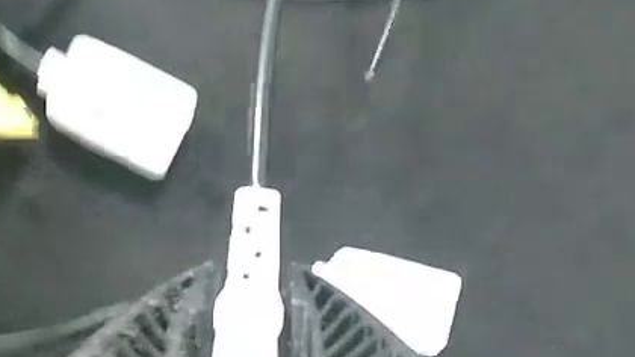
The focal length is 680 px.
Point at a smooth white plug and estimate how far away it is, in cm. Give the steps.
Position in the image: (111, 102)
Edges: (39, 66), (183, 138)
Span in pixels = √((183 - 39)² + (138 - 66)²) = 161 px
True span ≈ 5.9 cm
Depth = focal length · true span / span in pixels = 680 · 5.9 / 161 = 24.9 cm
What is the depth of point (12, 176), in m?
0.260
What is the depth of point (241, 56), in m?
0.283
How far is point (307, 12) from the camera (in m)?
0.291
